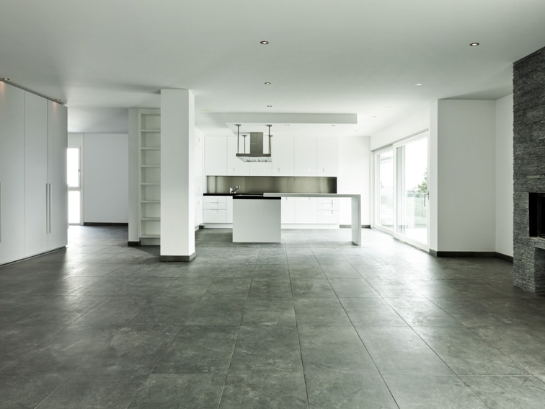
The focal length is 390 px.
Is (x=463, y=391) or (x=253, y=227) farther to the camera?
(x=253, y=227)

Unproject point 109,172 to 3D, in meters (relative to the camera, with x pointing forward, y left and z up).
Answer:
(12.29, 5.07, 1.01)

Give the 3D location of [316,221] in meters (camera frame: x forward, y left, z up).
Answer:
(11.17, -1.24, -0.47)

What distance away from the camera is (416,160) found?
8183 millimetres

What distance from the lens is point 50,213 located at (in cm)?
695

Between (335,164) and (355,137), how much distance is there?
1.22 m

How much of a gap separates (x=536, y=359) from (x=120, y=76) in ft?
18.1

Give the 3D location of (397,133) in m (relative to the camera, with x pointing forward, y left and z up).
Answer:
(9.12, -2.90, 1.64)

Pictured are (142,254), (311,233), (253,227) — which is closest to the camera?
(142,254)

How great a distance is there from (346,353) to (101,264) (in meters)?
4.58

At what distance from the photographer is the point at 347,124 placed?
329 inches

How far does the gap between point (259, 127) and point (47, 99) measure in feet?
13.6

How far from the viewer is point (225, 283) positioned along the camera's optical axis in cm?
478

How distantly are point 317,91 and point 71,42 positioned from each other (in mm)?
3497

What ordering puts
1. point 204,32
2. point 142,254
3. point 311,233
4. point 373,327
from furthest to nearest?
1. point 311,233
2. point 142,254
3. point 204,32
4. point 373,327

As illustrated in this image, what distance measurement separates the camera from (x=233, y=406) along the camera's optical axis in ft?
6.55

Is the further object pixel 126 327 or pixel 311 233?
pixel 311 233

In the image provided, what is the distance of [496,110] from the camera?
6.70 meters

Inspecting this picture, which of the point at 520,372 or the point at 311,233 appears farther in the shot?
the point at 311,233

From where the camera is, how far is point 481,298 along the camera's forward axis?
4089 mm

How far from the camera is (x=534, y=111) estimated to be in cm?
433

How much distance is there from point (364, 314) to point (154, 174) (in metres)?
5.90

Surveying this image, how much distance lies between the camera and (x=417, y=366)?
247cm
